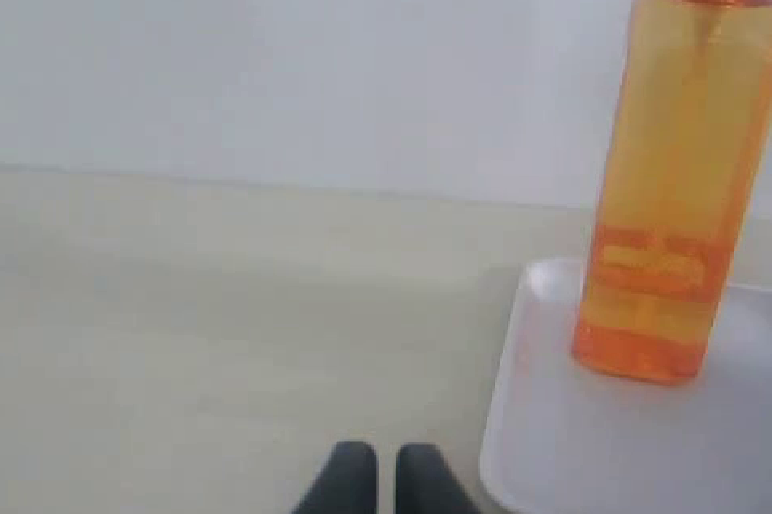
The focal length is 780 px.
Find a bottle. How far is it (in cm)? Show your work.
Location: (712, 37)
Endpoints: (608, 158), (751, 184)
Size in pixels = sqrt((751 - 608)^2 + (184 - 158)^2) = 145 px
Real size ≈ 6.9 cm
Distance from the camera = focal length * real size / size in pixels = 780 * 6.9 / 145 = 37.1 cm
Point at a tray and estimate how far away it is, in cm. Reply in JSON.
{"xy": [744, 468], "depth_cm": 40.5}
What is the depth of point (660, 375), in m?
0.457
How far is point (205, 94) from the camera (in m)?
0.628
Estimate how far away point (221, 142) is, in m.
0.651
